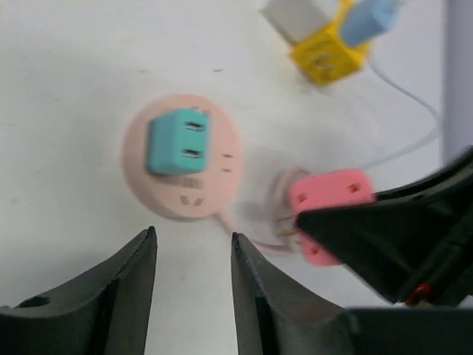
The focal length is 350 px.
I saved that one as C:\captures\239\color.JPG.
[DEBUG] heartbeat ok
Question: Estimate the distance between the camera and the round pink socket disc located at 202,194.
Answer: 28.9 cm.

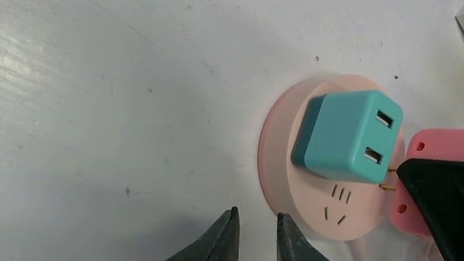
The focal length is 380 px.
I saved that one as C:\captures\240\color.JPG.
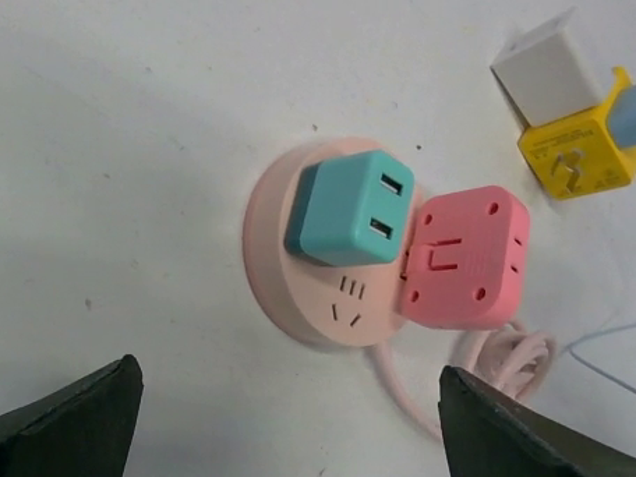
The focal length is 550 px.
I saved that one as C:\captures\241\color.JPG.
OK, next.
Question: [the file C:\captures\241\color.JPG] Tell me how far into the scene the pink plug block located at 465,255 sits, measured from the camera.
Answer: 24.9 cm.

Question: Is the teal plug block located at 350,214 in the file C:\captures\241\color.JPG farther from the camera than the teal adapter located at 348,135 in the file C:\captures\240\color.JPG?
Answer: Yep.

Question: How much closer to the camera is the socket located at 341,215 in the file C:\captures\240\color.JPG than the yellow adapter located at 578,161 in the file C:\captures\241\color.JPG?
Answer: 14.9 cm.

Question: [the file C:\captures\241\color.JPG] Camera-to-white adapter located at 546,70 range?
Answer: 34.8 cm.

